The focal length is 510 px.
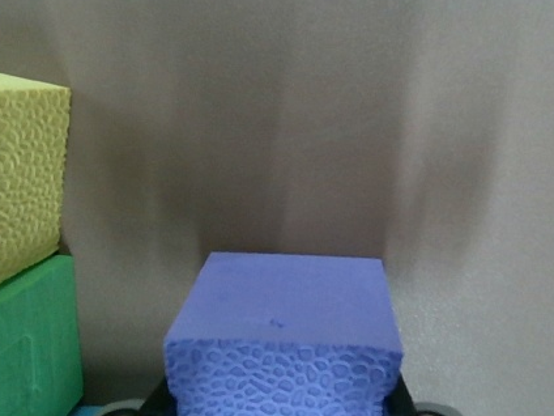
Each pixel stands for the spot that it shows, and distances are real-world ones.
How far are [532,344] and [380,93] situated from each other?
0.344ft

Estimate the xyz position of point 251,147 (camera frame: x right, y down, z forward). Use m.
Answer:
(-0.008, -0.021, 0.173)

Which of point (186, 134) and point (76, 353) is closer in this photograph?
point (186, 134)

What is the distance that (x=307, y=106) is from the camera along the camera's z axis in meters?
0.166

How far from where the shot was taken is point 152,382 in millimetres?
204

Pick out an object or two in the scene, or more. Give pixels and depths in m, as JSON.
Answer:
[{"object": "brown desk", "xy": [446, 80], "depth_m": 0.157}, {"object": "purple block", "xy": [284, 407], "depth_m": 0.128}]

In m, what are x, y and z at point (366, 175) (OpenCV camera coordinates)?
(0.030, -0.011, 0.169)

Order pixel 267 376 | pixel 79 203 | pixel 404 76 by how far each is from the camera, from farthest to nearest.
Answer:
pixel 79 203 → pixel 404 76 → pixel 267 376

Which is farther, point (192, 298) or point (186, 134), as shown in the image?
point (186, 134)

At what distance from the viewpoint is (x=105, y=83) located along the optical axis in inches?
6.90

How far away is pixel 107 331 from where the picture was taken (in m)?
0.201

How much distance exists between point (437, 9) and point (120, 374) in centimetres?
17.7

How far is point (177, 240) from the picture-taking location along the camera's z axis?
0.186 m

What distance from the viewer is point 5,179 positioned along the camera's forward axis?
6.12 inches

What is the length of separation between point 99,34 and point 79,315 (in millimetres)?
105

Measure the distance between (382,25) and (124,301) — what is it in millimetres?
135

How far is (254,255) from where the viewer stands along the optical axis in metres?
0.175

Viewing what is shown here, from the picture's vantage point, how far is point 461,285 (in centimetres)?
17.4
